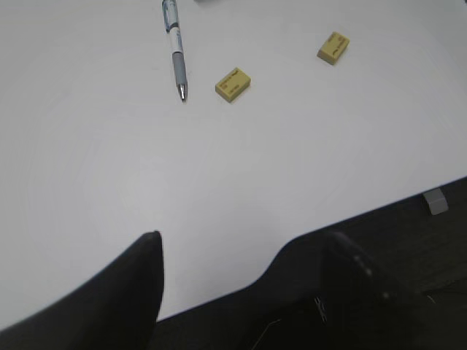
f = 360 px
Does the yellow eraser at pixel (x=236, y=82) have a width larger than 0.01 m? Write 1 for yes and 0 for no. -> 1
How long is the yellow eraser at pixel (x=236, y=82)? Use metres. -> 0.033
